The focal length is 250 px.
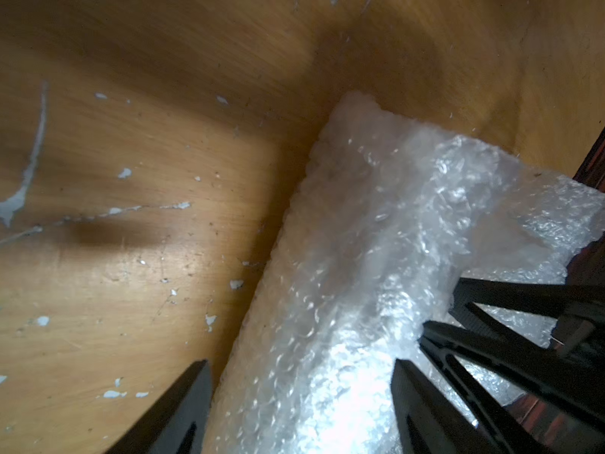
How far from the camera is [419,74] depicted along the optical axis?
0.592 ft

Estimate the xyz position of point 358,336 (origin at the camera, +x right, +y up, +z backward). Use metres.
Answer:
(0.026, -0.048, -0.120)

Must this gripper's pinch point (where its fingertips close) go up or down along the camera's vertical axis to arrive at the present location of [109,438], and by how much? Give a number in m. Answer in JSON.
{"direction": "down", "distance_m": 0.067}

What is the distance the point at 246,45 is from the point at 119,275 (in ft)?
0.366

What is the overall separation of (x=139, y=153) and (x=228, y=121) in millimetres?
40

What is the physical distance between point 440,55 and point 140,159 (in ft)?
0.670

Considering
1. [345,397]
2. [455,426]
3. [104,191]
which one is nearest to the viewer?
[455,426]

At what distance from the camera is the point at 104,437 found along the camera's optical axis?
0.469 ft

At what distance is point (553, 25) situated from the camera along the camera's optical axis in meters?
0.271

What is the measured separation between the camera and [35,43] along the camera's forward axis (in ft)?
0.240

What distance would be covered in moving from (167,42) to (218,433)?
0.183m

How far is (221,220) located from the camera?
133 millimetres

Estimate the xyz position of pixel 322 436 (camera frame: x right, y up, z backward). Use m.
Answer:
(0.010, -0.098, -0.126)

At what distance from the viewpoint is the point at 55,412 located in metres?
0.120

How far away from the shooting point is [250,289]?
0.165 meters

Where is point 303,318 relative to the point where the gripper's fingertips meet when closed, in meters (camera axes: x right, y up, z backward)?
(0.004, 0.010, -0.028)

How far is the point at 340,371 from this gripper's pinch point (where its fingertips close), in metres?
0.037

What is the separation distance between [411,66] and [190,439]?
0.705ft

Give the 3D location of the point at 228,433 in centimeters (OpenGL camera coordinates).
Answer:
(-4.2, -10.8, -14.0)

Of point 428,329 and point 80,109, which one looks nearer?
point 80,109

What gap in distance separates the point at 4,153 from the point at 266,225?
10.7 cm

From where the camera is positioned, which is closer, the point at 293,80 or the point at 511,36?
the point at 293,80

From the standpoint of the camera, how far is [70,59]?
79 mm

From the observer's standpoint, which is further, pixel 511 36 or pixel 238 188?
pixel 511 36

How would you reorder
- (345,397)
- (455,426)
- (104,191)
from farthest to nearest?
1. (345,397)
2. (104,191)
3. (455,426)

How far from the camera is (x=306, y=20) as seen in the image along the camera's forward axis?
0.119 m

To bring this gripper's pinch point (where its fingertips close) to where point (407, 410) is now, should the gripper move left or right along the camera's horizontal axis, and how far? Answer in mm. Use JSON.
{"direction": "right", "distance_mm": 41}
